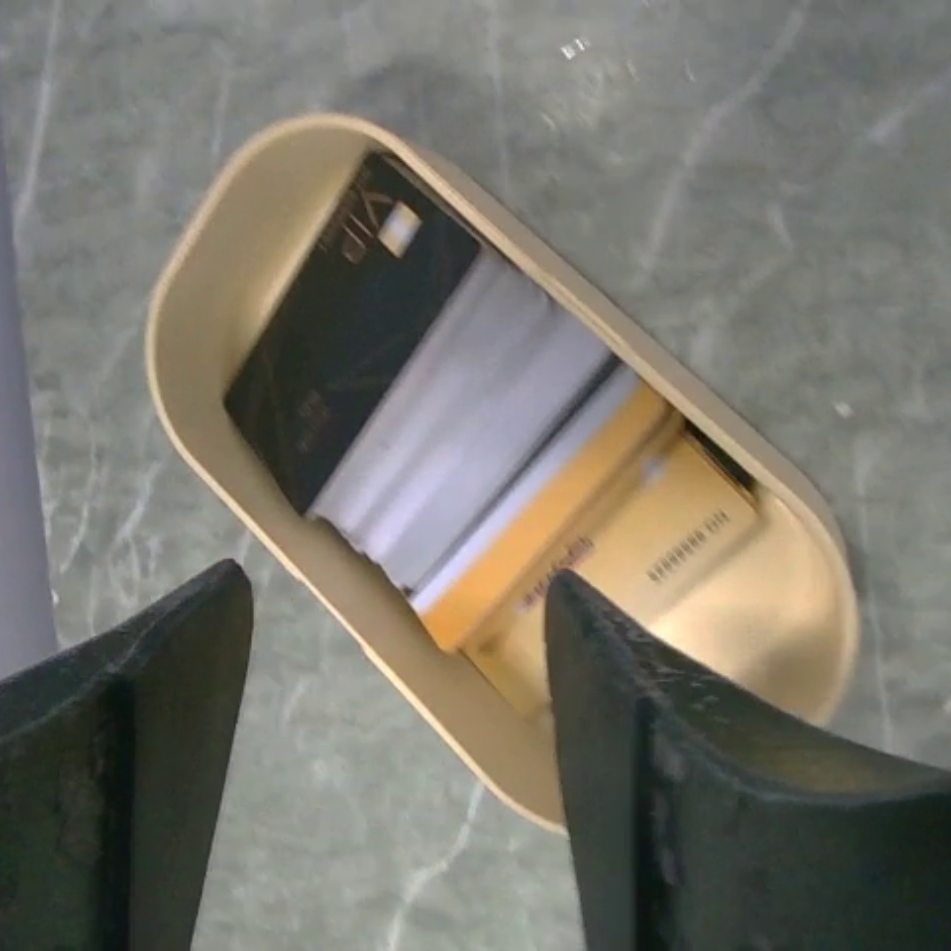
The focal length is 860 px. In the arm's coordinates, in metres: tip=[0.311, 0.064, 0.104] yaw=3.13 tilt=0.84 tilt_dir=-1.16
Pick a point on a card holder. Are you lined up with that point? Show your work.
Card holder: pixel (775, 633)
Going straight down, the gripper lands at: (520, 520)
Error right in the picture ≈ 0.058 m
Error up in the picture ≈ -0.027 m
Picture right, in the arm's axes = (cos(yaw), sin(yaw)) = (cos(3.13), sin(3.13)) = (-1.000, 0.012)
Picture up, in the arm's axes = (-sin(yaw), cos(yaw)) = (-0.012, -1.000)
Move = error right · picture right + error up · picture up = 0.058 · (-1.000, 0.012) + (-0.027) · (-0.012, -1.000) = (-0.058, 0.028) m
Target = tip + move = (0.311, 0.064) + (-0.058, 0.028) = (0.253, 0.092) m
Distance to move = √((-0.058)² + 0.028²) = 0.064 m
Lined up (within 0.02 m)? 0.064 ≥ 0.02, so no
